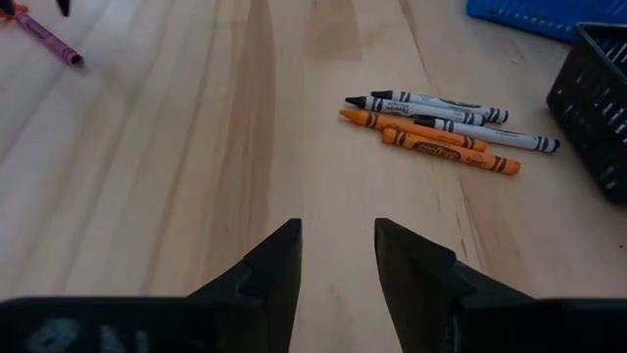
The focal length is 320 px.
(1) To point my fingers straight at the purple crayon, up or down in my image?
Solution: up
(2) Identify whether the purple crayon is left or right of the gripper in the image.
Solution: left
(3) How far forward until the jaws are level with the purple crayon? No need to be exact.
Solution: 14cm
